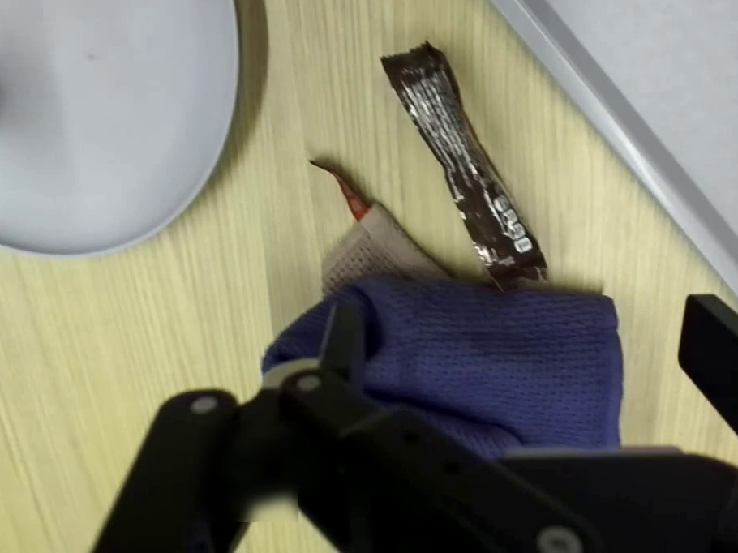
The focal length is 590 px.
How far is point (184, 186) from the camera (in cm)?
34.4
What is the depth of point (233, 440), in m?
0.106
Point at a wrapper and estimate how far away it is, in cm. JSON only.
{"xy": [465, 168], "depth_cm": 29.3}
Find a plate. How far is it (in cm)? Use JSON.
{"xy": [123, 147], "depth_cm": 34.5}
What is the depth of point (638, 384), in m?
0.353
